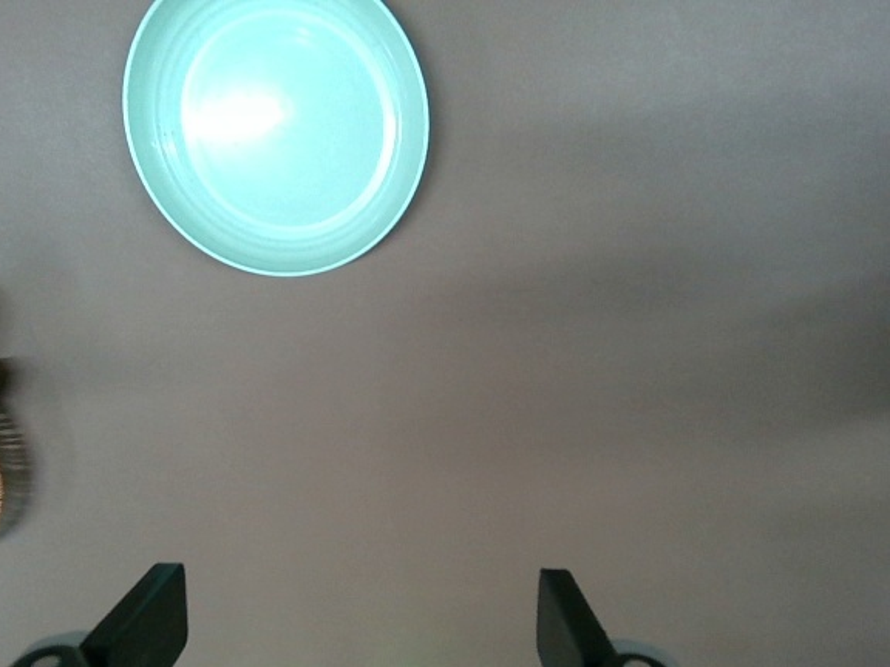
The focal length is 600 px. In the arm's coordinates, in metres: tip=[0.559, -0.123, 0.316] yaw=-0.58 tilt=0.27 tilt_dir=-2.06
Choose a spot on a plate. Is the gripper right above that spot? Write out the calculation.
Plate: pixel (277, 115)
Spot straight below the gripper: (375, 312)
Error right in the image ~ -0.061 m
Error up in the image ~ 0.143 m
Image right, in the arm's axes = (cos(yaw), sin(yaw)) = (cos(-0.58), sin(-0.58)) = (0.836, -0.548)
Image up, in the arm's axes = (-sin(yaw), cos(yaw)) = (0.548, 0.836)
Move = error right * image right + error up * image up = -0.061 * (0.836, -0.548) + 0.143 * (0.548, 0.836) = (0.027, 0.153) m
Target = tip + move = (0.559, -0.123) + (0.027, 0.153) = (0.586, 0.030) m
Distance to move = sqrt(0.027**2 + 0.153**2) = 0.155 m
Lined up (within 0.02 m)? 0.155 >= 0.02, so no
